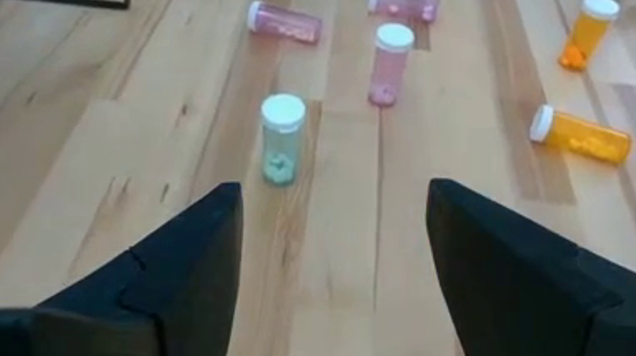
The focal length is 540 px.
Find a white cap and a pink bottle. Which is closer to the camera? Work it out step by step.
White cap: pixel (282, 107), depth: about 32.6 cm
Pink bottle: pixel (270, 20), depth: about 47.0 cm
Compare the depths: 32.6 < 47.0
Answer: white cap
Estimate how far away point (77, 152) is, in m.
0.374
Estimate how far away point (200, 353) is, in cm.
7.5
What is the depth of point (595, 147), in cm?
38.2
